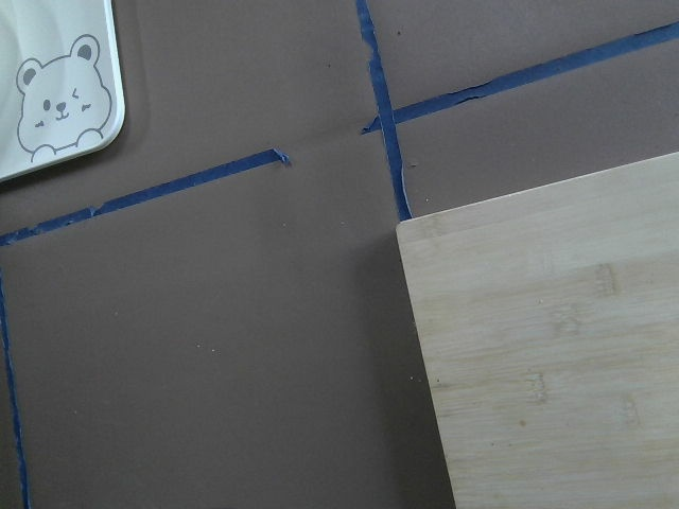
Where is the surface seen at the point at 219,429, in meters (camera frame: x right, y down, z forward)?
(-0.096, 0.140, 0.387)

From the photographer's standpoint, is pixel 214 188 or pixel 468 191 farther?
pixel 214 188

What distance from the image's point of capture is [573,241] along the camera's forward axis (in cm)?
29.4

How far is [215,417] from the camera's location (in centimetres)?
38.9

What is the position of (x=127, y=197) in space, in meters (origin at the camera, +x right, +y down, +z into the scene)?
(-0.183, -0.047, 0.422)

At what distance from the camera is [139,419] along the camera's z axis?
16.23 inches

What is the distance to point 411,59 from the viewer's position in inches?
13.58

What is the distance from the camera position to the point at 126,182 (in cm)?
42.3

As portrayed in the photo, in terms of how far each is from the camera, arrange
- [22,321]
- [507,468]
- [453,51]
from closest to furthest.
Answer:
1. [507,468]
2. [453,51]
3. [22,321]

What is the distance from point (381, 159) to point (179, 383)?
24.1 cm

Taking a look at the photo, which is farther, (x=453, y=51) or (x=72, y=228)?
(x=72, y=228)

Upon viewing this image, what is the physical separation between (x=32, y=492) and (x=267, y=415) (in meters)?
0.26

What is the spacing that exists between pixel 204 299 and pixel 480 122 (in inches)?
9.75

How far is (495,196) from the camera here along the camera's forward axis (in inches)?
12.75

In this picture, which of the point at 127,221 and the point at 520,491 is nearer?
the point at 520,491

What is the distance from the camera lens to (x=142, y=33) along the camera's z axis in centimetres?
42.2

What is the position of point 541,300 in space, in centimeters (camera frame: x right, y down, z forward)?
(12.2, 2.9, 29.8)

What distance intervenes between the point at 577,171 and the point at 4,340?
512 millimetres

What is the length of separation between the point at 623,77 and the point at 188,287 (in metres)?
0.34

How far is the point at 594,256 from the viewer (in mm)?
290

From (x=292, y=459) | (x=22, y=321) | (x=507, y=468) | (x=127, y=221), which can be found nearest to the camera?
(x=507, y=468)

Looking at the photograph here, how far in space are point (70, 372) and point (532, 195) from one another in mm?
409

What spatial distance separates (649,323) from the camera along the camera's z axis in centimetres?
27.9
